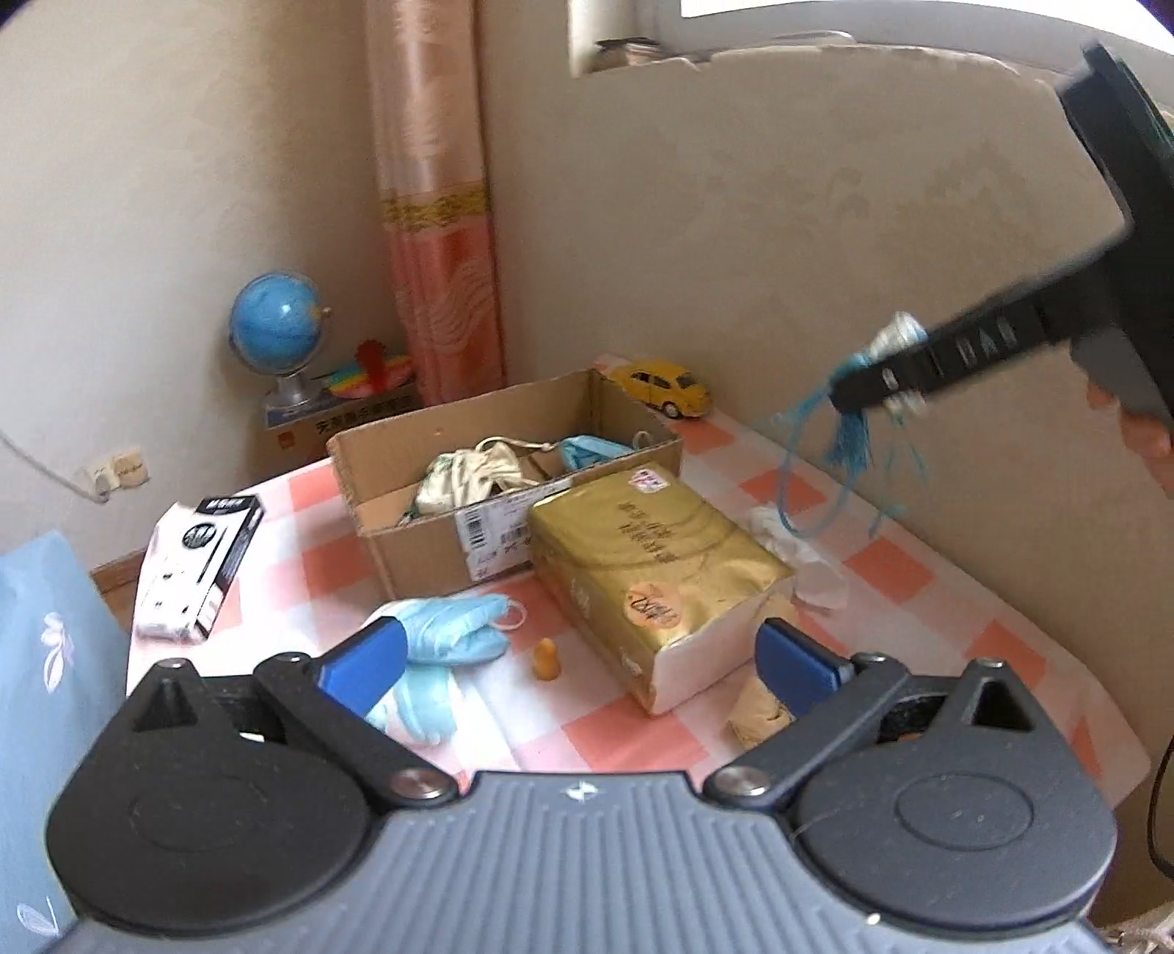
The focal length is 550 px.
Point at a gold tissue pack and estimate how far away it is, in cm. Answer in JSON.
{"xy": [653, 565], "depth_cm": 27.9}
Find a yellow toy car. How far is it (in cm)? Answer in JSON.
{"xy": [664, 385], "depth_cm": 52.7}
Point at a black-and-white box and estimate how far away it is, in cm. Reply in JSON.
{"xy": [198, 572], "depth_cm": 34.0}
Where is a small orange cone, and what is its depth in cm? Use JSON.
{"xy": [547, 658], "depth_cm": 28.8}
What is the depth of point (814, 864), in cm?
4.1
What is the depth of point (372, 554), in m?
0.30
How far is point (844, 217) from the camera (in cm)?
34.5
